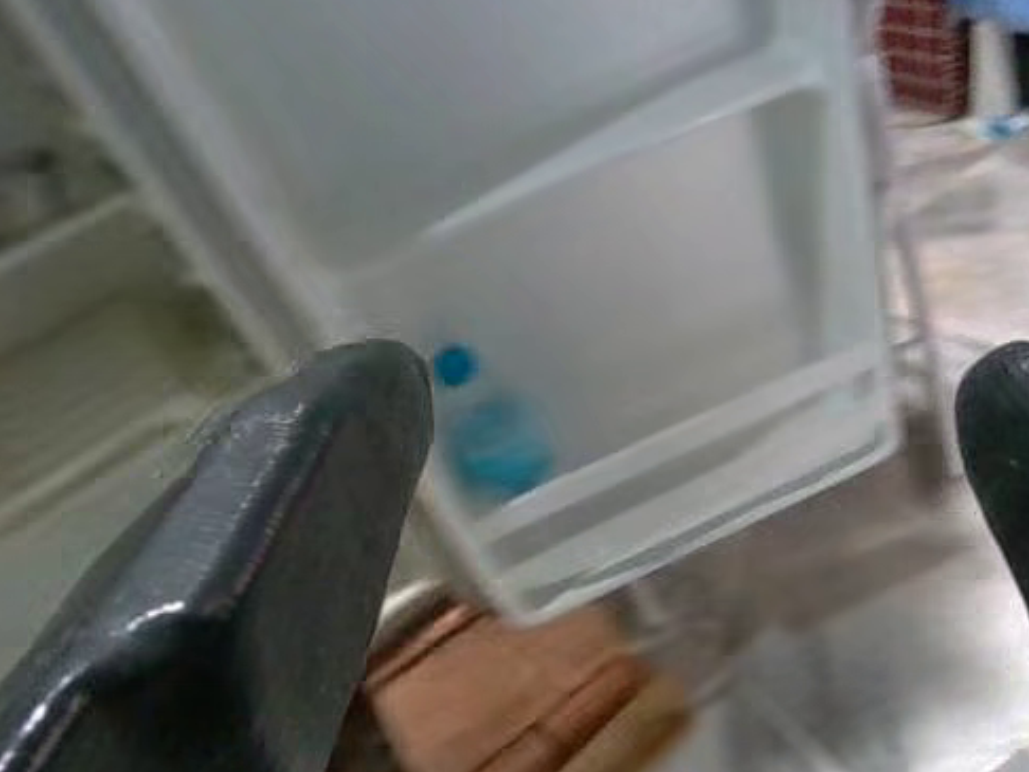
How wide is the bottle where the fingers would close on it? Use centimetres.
approx. 6.3 centimetres
